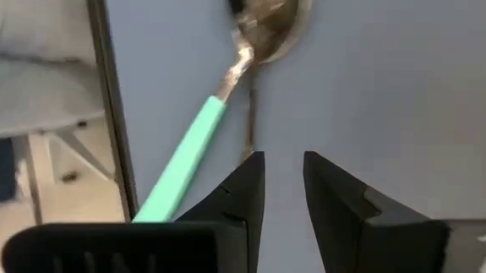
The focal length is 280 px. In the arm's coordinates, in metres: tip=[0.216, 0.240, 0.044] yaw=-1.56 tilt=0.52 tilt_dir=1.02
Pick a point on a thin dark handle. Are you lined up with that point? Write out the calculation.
Thin dark handle: at (250, 125)
Going straight down, the gripper lands at: (320, 150)
Offset right in the image: about -0.040 m
Offset up in the image: about 0.011 m
Image right, in the arm's axes = (cos(yaw), sin(yaw)) = (cos(-1.56), sin(-1.56)) = (0.011, -1.000)
Image up, in the arm's axes = (-sin(yaw), cos(yaw)) = (1.000, 0.011)
Move = offset right * image right + offset up * image up = -0.040 * (0.011, -1.000) + 0.011 * (1.000, 0.011) = (0.011, 0.040) m
Goal = tip + move = (0.216, 0.240) + (0.011, 0.040) = (0.227, 0.280) m
Length of the move = sqrt(0.011^2 + 0.040^2) = 0.041 m
Lined up (within 0.02 m)? 0.041 >= 0.02, so no
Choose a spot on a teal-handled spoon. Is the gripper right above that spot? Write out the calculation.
Teal-handled spoon: at (199, 139)
Going straight down, the gripper lands at: (320, 150)
Offset right in the image: about -0.068 m
Offset up in the image: about 0.003 m
Image right, in the arm's axes = (cos(yaw), sin(yaw)) = (cos(-1.56), sin(-1.56)) = (0.011, -1.000)
Image up, in the arm's axes = (-sin(yaw), cos(yaw)) = (1.000, 0.011)
Move = offset right * image right + offset up * image up = -0.068 * (0.011, -1.000) + 0.003 * (1.000, 0.011) = (0.002, 0.068) m
Goal = tip + move = (0.216, 0.240) + (0.002, 0.068) = (0.218, 0.308) m
Length of the move = sqrt(0.002^2 + 0.068^2) = 0.068 m
Lined up (within 0.02 m)? 0.068 >= 0.02, so no
